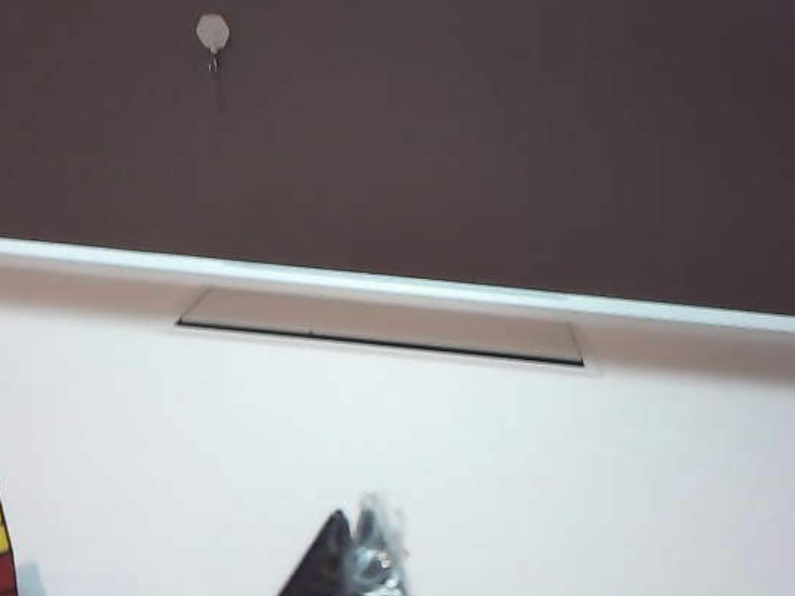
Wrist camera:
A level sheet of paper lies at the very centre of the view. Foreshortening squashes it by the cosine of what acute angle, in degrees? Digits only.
68
